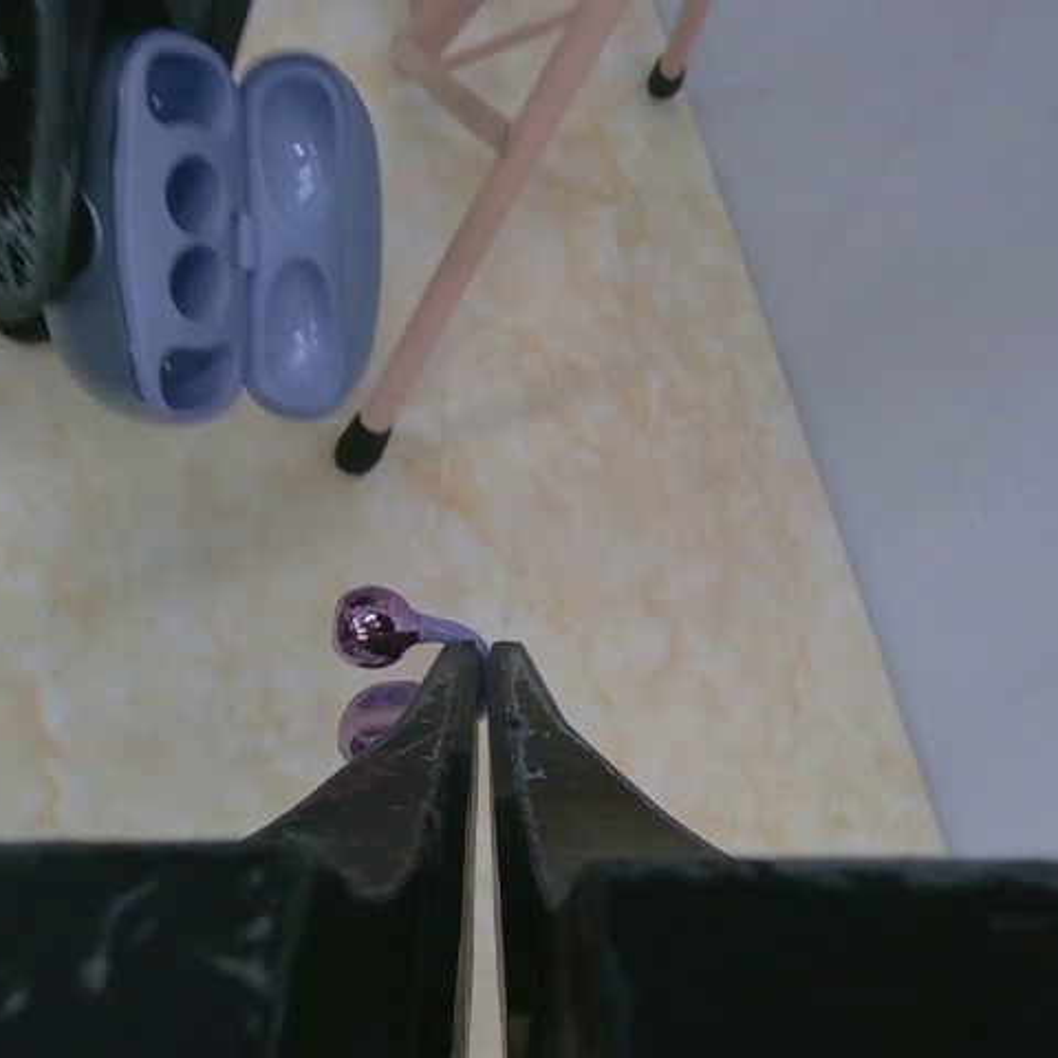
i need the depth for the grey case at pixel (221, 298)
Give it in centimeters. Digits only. 16.5
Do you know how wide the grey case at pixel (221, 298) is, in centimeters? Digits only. 4.9
